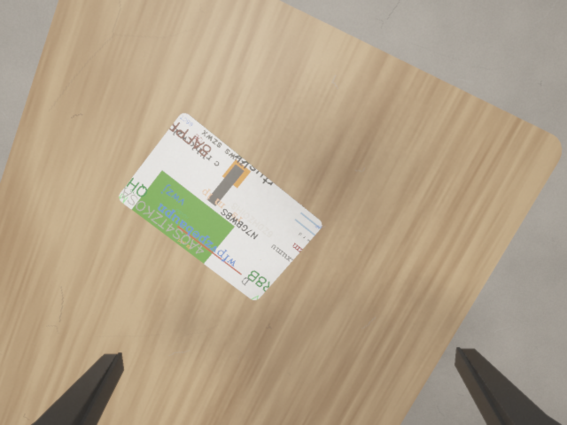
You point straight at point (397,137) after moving 2.1 inches to the right and 1.3 inches up.
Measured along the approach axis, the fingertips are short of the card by 5.0 inches.
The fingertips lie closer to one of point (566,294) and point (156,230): point (156,230).
